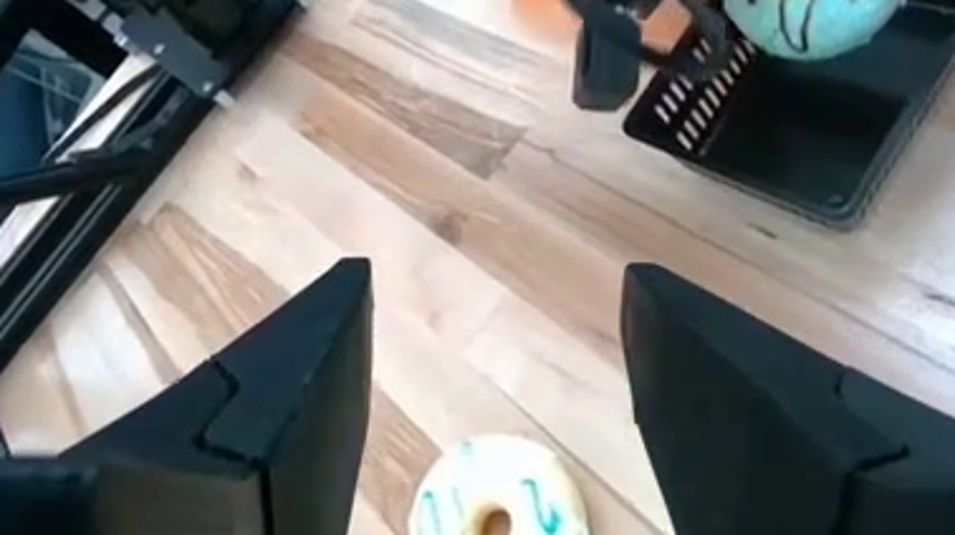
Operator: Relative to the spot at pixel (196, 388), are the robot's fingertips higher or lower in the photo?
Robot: Higher.
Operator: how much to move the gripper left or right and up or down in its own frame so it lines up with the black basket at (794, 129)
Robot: Right: 17.2 cm and down: 7.4 cm.
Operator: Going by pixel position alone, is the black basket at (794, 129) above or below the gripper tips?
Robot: Above.
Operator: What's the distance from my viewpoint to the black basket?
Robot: 40.4 cm.
